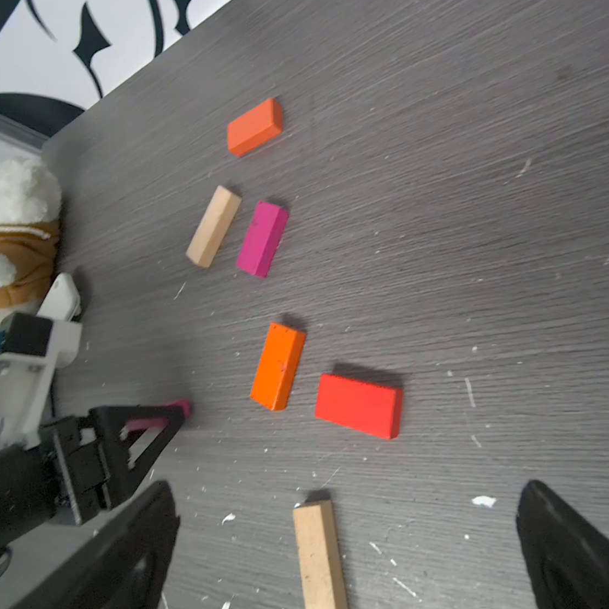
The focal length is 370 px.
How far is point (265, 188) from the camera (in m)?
0.359
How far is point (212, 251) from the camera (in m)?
0.364
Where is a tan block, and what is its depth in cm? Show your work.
Position in the image: (319, 554)
Edges: (298, 556), (340, 550)
Apparent size = √((340 - 298)² + (556 - 550)²) = 42 px
True size ≈ 3.0 cm
Depth = focal length · true size / apparent size = 370 · 3.0 / 42 = 26.4 cm
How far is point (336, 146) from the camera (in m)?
0.322
